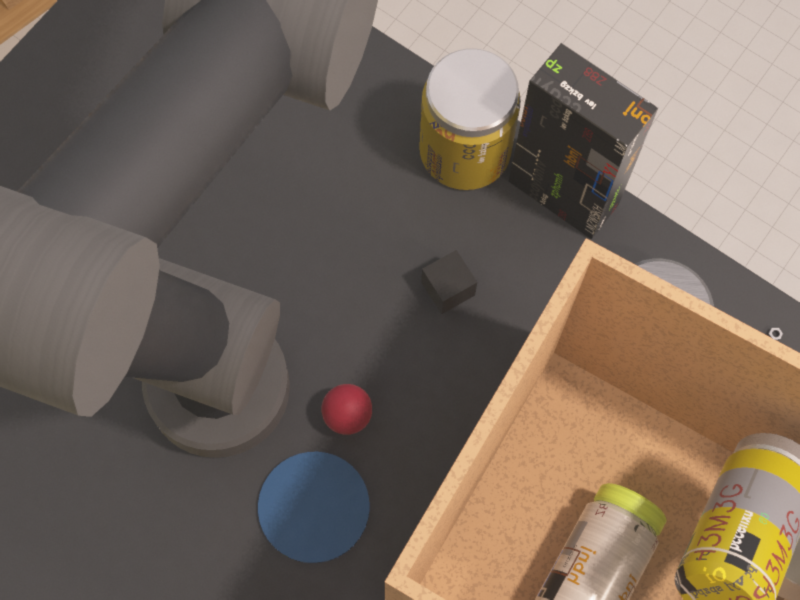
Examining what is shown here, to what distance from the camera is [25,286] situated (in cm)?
56.8

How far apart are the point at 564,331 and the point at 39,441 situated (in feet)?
1.39

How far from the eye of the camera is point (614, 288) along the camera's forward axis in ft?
2.97

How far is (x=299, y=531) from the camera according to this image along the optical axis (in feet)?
3.39

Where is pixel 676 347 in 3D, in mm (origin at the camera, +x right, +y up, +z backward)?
(193, -33, -935)

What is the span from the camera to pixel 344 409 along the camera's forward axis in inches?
40.55

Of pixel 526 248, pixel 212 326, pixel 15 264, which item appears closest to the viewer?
pixel 15 264

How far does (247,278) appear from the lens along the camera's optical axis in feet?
3.63

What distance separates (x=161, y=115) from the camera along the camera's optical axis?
639 mm

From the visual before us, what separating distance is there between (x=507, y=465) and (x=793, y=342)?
25.8 centimetres

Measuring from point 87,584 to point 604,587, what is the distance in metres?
0.39

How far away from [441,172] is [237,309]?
0.27 meters

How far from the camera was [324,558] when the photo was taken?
102.7 centimetres

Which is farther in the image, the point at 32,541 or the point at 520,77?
the point at 520,77

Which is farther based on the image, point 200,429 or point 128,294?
point 200,429

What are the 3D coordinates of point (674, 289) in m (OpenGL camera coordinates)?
(0.179, 0.007, -0.872)

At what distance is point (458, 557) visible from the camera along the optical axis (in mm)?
1029
